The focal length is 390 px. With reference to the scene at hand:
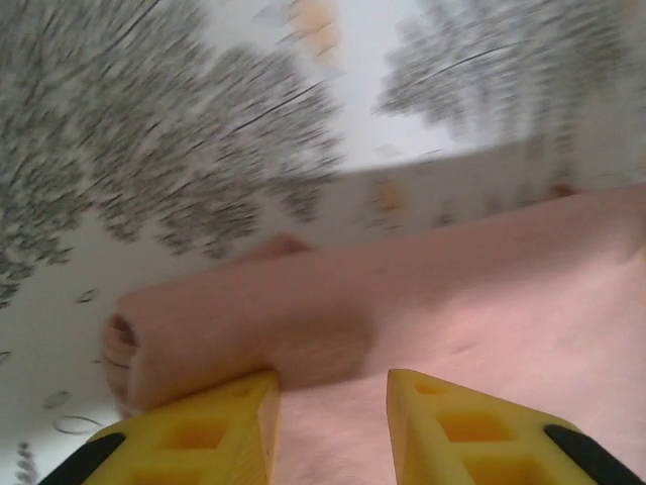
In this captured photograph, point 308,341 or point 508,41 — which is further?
point 508,41

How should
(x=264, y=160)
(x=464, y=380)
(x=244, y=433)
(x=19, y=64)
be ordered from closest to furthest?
(x=244, y=433)
(x=19, y=64)
(x=264, y=160)
(x=464, y=380)

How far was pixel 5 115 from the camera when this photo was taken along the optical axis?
8.3cm

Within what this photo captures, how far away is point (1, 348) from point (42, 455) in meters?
0.027

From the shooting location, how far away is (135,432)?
0.064m

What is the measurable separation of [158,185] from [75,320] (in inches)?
1.48

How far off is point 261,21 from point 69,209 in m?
0.070

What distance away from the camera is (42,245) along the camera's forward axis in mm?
88

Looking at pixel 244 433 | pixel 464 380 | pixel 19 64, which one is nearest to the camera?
pixel 244 433

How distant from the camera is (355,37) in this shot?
0.403 feet

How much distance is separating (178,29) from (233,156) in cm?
3.4

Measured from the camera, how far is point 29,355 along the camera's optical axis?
0.088 metres

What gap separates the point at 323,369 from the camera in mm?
104

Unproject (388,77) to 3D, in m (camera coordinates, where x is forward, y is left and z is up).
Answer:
(0.129, -0.020, 0.055)

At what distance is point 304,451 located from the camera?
0.117 metres

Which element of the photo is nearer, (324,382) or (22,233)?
(22,233)

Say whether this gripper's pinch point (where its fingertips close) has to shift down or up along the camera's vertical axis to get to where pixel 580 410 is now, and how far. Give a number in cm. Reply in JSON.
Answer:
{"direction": "down", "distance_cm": 4.5}

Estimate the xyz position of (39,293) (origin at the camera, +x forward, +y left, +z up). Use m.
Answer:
(0.088, 0.065, -0.011)

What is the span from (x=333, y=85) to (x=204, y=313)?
7.8 cm

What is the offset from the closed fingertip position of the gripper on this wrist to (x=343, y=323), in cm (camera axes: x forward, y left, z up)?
(0.8, -0.3, 1.4)

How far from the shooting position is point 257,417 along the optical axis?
0.070 metres

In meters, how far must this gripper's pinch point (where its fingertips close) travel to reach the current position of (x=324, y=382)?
0.013

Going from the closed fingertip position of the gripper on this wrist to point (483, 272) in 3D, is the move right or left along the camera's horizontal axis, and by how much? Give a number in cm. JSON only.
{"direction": "right", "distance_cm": 4.8}

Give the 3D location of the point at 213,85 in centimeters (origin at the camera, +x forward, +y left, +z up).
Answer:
(10.3, 3.0, 4.2)

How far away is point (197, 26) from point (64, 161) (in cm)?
4.7

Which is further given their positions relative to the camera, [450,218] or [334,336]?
[450,218]

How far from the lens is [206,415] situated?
71 mm
